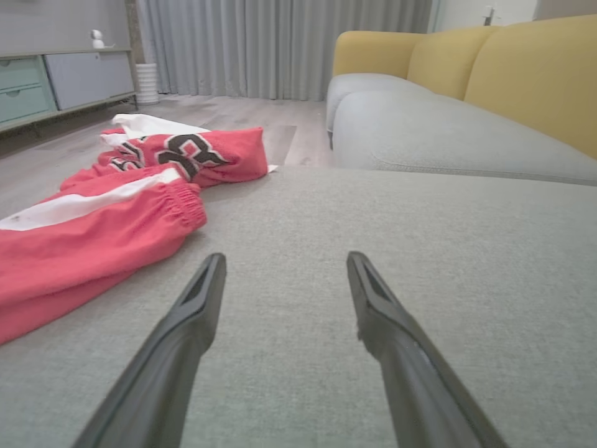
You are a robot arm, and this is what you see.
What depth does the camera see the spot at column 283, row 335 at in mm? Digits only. 187
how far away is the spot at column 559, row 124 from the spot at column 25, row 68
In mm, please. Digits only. 2447
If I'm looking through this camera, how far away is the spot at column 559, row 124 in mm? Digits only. 896
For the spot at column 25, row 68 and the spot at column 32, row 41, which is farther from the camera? spot at column 32, row 41
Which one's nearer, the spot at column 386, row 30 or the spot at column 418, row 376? spot at column 418, row 376
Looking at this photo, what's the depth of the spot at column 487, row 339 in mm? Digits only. 189
